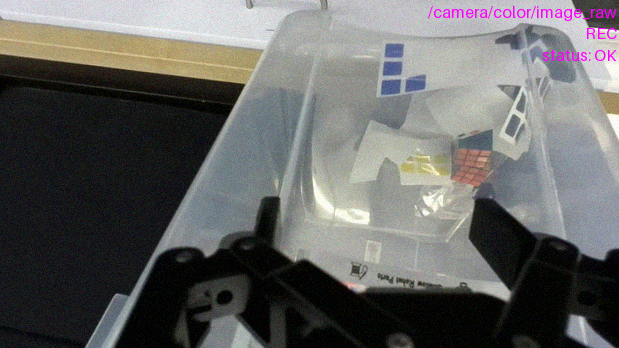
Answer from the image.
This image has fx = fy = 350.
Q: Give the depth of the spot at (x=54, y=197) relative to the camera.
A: The range from the camera to the spot at (x=54, y=197) is 14.4 inches.
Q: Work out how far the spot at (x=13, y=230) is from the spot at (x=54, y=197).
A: From the spot at (x=13, y=230) to the spot at (x=54, y=197) it is 1.8 inches.
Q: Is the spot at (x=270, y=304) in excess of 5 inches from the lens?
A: No
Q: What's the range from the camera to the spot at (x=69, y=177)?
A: The depth at the spot at (x=69, y=177) is 14.9 inches.
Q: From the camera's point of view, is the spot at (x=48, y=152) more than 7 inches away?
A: Yes
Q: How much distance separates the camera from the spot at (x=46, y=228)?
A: In this image, the depth of the spot at (x=46, y=228) is roughly 13.6 inches.
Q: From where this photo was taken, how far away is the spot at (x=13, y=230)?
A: From the lens, the spot at (x=13, y=230) is about 13.6 inches away.
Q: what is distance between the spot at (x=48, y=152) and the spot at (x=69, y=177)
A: The spot at (x=69, y=177) lies at a distance from the spot at (x=48, y=152) of about 1.9 inches.
